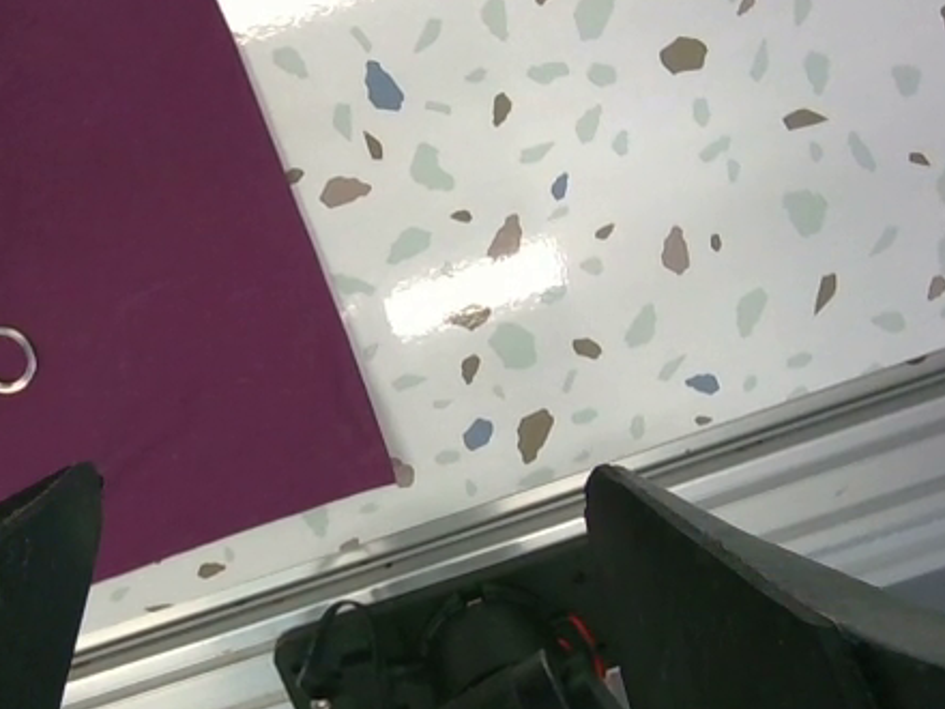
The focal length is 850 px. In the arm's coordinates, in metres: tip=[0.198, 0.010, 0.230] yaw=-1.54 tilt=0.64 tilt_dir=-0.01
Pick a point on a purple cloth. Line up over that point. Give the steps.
Purple cloth: pixel (24, 5)
Spot straight below the gripper: (332, 303)
Error right in the image ≈ -0.118 m
Error up in the image ≈ 0.118 m
Image right, in the arm's axes = (cos(yaw), sin(yaw)) = (cos(-1.54), sin(-1.54)) = (0.031, -1.000)
Image up, in the arm's axes = (-sin(yaw), cos(yaw)) = (1.000, 0.031)
Move = error right × image right + error up × image up = -0.118 × (0.031, -1.000) + 0.118 × (1.000, 0.031) = (0.114, 0.122) m
New position = tip + move = (0.198, 0.010) + (0.114, 0.122) = (0.312, 0.132) m
Distance to move = √(0.114² + 0.122²) = 0.167 m
Lined up to begin with (within 0.02 m)? 0.167 ≥ 0.02, so no
